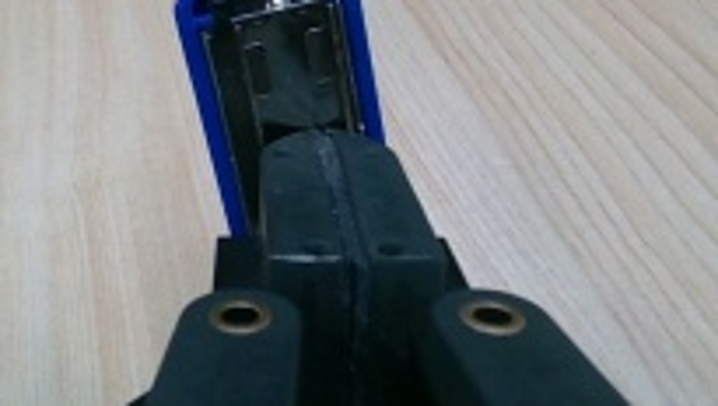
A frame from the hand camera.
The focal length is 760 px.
> How far does the camera sit from point (611, 341)? Round it. Tell me briefly.
The z-distance from the camera to point (611, 341) is 20 centimetres.
> What distance is point (50, 288) from the camera at? Round it. Tell me briefly.
Point (50, 288) has a depth from the camera of 21 centimetres.
> How big is the depth gap between point (621, 162) and point (225, 330)? Round it. Answer in a sentence.
The distance from the camera to point (621, 162) minus the distance to point (225, 330) comes out to 16 centimetres.
> If you measured from the camera, would point (705, 201) or point (162, 71) be closer? Answer in a sentence.
Between point (705, 201) and point (162, 71), the one more in the foreground is point (705, 201).
> At what distance from the camera does point (485, 246) appear? Round it. Tell me briefly.
By my estimate, point (485, 246) is 22 centimetres from the camera.
